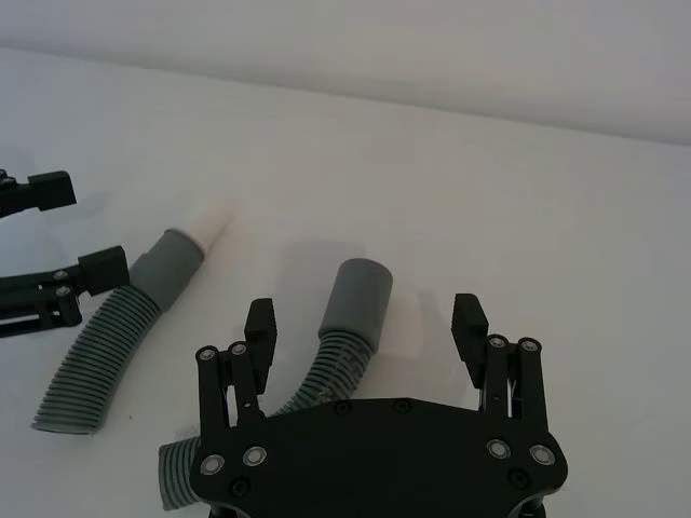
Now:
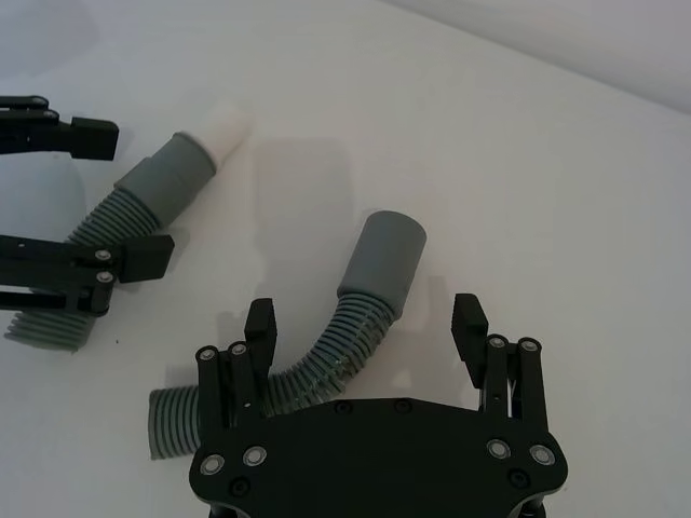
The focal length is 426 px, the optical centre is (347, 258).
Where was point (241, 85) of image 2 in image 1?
[219, 184]
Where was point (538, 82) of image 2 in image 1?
[471, 136]
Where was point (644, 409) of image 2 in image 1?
[626, 402]
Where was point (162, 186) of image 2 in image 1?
[158, 275]
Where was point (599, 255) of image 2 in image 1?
[554, 269]
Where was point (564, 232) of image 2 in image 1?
[518, 255]
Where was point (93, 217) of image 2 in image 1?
[101, 310]
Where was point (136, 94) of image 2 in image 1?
[132, 206]
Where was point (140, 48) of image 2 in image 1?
[133, 169]
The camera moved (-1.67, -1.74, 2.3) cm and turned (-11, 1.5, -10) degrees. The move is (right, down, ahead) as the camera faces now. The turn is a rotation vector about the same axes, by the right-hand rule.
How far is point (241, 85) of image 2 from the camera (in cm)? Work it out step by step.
In image 1: (219, 184)
Lens distortion: small
Corrected for the turn = (219, 184) rotated by (11, -1.5, 10) degrees = (222, 71)
Disparity in x = 222 - 241 = -19 px
Pixels from centre = 222 - 347 = -125 px
Depth = (focal length * move right - pixels from centre * move ahead) / disparity = (426 * (-1.67) - (-125) * 2.3) / (-19) = (-711.42 - (-287.5)) / (-19) = -423.92 / (-19) = 22.3 cm
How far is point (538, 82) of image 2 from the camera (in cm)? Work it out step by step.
In image 1: (471, 136)
Lens distortion: small
Corrected for the turn = (471, 136) rotated by (11, -1.5, 10) degrees = (495, 68)
Disparity in x = 495 - 538 = -43 px
Pixels from centre = 495 - 347 = 148 px
Depth = (focal length * move right - pixels from centre * move ahead) / disparity = (426 * (-1.67) - 148 * 2.3) / (-43) = (-711.42 - 340.4) / (-43) = -1051.82 / (-43) = 24.5 cm
